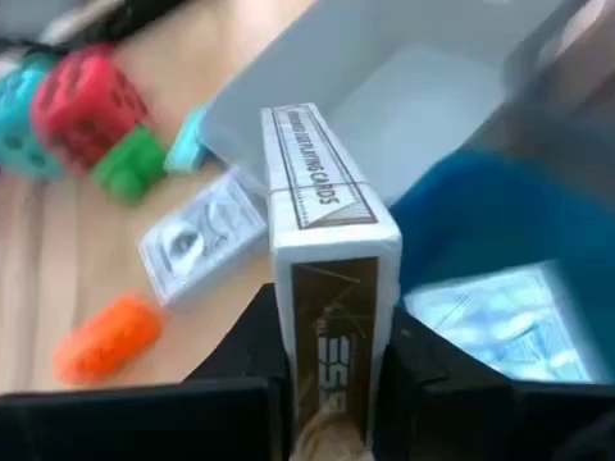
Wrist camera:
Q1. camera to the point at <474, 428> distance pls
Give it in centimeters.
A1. In camera coordinates, the point at <474, 428> has a depth of 4.7cm.

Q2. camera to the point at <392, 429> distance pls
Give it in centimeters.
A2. In camera coordinates, the point at <392, 429> has a depth of 7.0cm.

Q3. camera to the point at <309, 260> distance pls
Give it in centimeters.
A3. In camera coordinates, the point at <309, 260> has a depth of 6.1cm.

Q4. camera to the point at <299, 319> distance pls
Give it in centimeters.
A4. In camera coordinates, the point at <299, 319> has a depth of 6.5cm.

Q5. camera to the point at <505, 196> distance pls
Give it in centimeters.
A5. In camera coordinates, the point at <505, 196> has a depth of 20.5cm.

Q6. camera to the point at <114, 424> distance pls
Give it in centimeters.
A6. In camera coordinates, the point at <114, 424> has a depth of 3.4cm.

